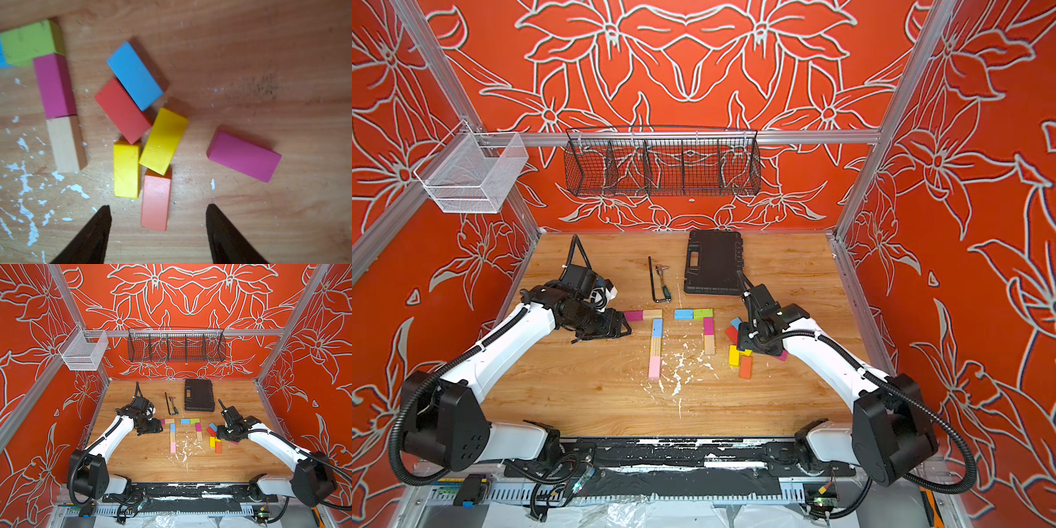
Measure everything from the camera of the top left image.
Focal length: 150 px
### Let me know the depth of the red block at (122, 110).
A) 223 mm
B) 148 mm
B

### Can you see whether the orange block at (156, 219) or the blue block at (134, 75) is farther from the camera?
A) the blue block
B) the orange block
B

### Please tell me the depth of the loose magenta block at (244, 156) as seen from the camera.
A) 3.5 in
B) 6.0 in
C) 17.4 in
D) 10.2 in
B

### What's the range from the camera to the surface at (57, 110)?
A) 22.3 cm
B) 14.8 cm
B

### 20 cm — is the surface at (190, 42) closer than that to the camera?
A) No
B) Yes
B

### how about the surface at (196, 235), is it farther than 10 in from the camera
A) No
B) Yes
A

